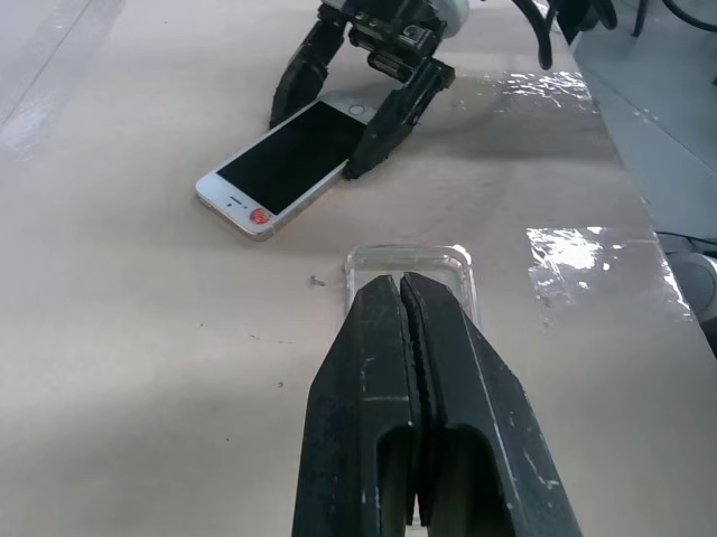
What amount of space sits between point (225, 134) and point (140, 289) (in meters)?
0.108

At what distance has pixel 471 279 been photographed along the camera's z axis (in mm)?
214

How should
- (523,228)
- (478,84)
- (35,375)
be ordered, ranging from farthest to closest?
1. (478,84)
2. (523,228)
3. (35,375)

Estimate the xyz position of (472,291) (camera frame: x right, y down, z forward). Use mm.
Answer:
(54, 10, 210)

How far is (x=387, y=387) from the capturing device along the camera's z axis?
0.062m

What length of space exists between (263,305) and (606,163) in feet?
0.705

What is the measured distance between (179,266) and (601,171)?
0.238m

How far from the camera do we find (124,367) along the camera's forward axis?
0.587ft

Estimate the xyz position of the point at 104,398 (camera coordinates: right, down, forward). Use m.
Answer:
(-0.099, 0.050, 0.171)

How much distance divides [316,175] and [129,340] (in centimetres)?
12.6

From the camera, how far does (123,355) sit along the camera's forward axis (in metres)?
0.182

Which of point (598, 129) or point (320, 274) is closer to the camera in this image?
point (320, 274)

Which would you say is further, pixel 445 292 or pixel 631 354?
pixel 631 354

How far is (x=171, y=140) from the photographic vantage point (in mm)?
256

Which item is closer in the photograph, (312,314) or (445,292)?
(445,292)

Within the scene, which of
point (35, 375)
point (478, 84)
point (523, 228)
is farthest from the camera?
point (478, 84)

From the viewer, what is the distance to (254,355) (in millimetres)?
183

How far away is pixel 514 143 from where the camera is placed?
0.877ft

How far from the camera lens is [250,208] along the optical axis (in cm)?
22.7

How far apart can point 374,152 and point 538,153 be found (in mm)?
100

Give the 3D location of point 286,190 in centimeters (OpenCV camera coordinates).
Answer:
(-3.9, -4.3, 23.7)

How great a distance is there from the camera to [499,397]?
63mm

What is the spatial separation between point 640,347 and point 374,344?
0.174 meters
